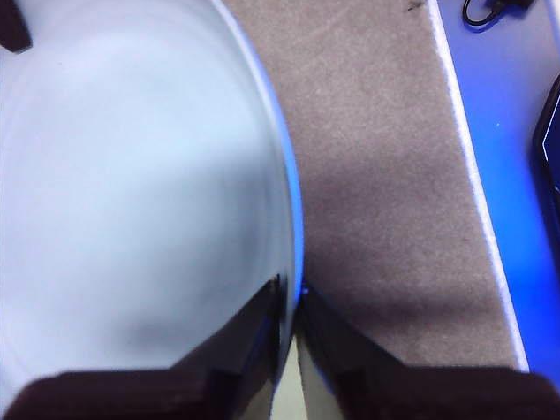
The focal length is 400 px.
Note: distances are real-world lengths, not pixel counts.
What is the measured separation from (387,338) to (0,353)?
0.631 ft

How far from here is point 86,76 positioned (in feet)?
0.569

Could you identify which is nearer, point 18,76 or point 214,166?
point 214,166

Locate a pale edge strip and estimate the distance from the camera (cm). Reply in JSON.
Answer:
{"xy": [467, 156], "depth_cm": 20.2}

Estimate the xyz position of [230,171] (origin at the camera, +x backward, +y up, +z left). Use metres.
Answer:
(-0.154, 0.015, 0.019)

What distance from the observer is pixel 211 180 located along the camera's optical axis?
0.158 m

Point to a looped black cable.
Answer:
(495,9)

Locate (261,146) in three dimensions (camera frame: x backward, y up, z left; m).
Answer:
(-0.147, 0.023, 0.007)

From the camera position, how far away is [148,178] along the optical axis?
169 millimetres

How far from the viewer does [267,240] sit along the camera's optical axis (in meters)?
0.147

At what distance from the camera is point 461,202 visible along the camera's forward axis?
202mm

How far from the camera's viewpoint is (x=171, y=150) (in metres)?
0.164

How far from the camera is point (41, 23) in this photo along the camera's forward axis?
17.4 centimetres

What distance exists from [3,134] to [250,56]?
127mm

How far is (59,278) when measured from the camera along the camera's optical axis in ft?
0.606

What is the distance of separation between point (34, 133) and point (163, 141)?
0.068m

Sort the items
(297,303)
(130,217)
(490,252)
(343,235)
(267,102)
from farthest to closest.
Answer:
(343,235)
(490,252)
(130,217)
(267,102)
(297,303)

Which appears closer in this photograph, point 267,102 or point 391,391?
point 391,391

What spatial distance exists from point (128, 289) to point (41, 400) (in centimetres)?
12.6
